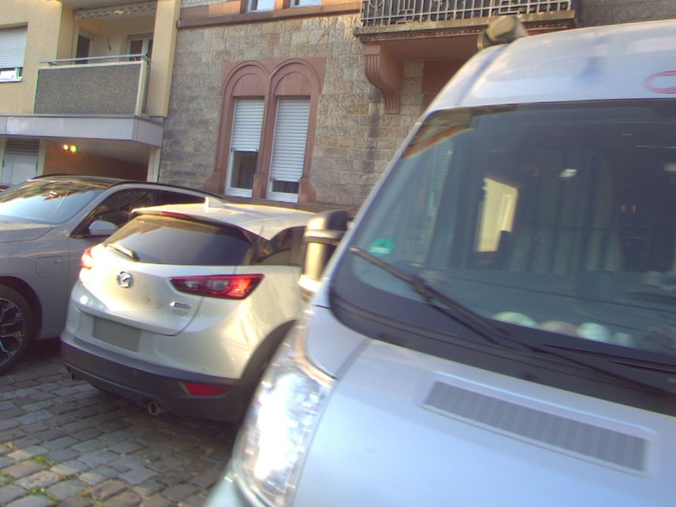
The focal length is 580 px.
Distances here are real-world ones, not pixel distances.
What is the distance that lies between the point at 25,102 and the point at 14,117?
21.8 inches

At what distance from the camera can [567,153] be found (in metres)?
2.68

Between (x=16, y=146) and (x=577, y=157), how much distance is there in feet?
48.3

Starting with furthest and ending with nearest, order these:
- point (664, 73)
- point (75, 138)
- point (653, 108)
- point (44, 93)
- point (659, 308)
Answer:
point (44, 93) → point (75, 138) → point (664, 73) → point (653, 108) → point (659, 308)

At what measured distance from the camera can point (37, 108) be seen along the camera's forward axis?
12.9 m

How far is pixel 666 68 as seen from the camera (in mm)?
1913

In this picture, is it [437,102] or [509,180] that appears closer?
[437,102]

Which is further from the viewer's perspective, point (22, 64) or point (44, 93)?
point (22, 64)

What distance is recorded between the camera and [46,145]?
13482mm

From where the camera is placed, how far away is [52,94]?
12691mm

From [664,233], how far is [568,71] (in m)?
4.28

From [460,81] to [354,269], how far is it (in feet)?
3.31

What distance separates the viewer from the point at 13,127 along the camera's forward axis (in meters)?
12.8

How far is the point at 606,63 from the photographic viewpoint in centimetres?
204

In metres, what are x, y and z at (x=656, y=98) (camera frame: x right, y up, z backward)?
(0.98, 0.46, -1.81)

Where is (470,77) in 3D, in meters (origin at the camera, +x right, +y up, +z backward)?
(0.53, 0.68, -2.33)

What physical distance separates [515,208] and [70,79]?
11520mm

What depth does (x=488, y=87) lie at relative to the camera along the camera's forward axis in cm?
218

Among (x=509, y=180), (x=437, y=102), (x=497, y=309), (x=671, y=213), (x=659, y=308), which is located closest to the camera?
(x=659, y=308)

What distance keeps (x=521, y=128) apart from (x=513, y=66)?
31 cm

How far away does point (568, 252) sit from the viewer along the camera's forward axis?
271 centimetres

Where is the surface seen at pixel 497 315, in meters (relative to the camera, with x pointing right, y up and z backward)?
(0.95, -0.36, -3.53)

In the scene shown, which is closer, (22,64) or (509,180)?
(509,180)
